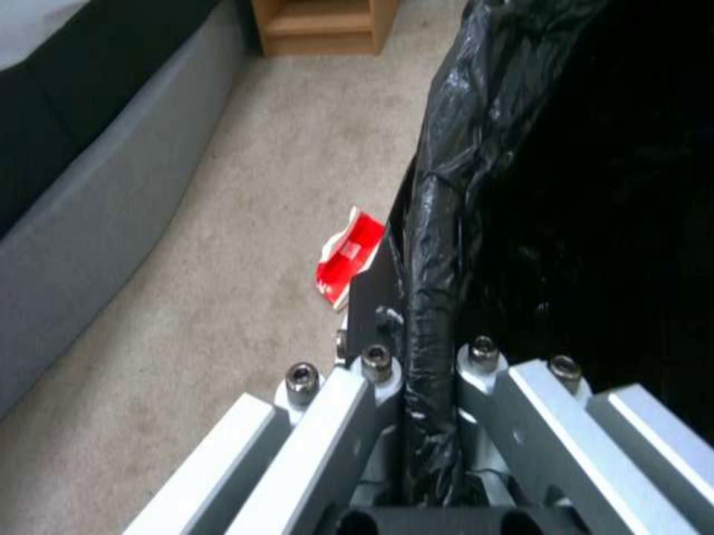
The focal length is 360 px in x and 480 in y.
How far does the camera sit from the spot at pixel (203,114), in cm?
92.0 centimetres.
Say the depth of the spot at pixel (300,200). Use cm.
78.0 centimetres.
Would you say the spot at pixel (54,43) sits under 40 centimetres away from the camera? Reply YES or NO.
NO.
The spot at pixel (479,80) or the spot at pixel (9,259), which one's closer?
The spot at pixel (479,80).
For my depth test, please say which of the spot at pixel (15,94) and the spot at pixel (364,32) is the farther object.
The spot at pixel (364,32).
